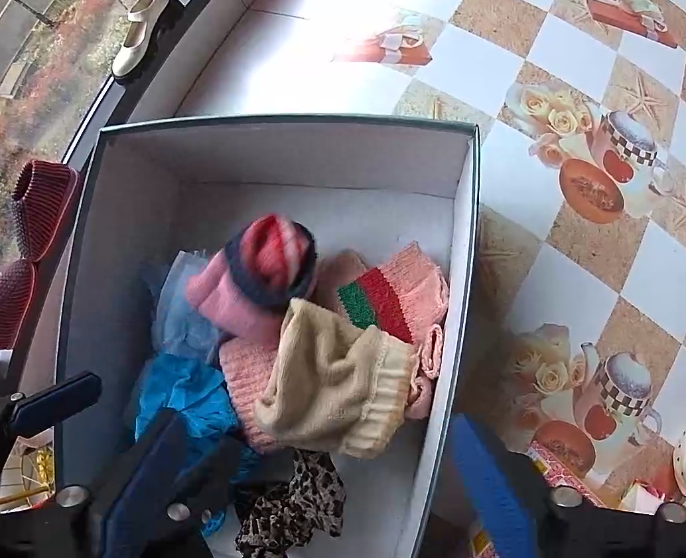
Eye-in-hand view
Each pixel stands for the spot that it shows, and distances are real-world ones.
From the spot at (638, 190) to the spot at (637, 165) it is 2.0 centimetres.
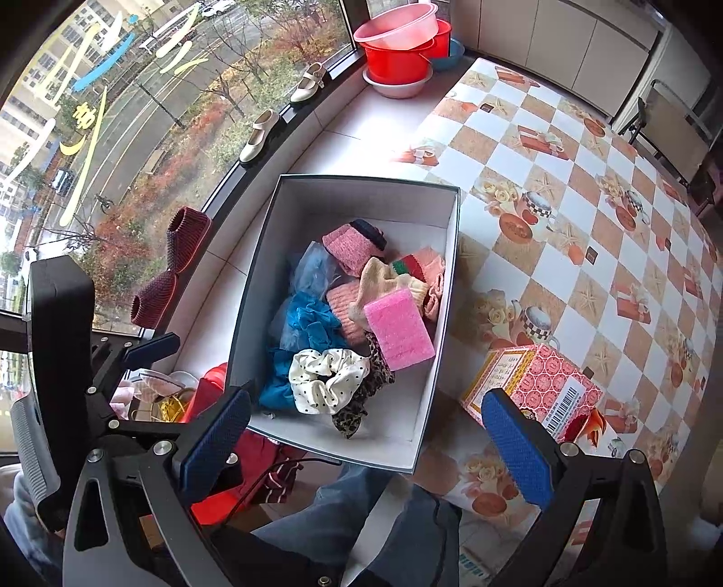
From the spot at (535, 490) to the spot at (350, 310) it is 24.1 centimetres.
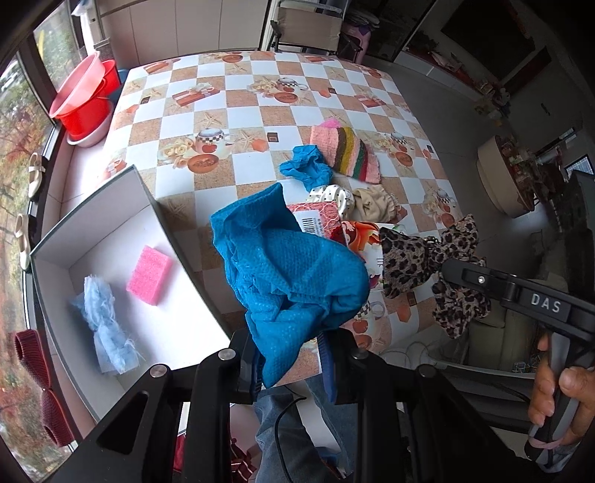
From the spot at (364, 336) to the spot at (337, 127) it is 36.0 centimetres.
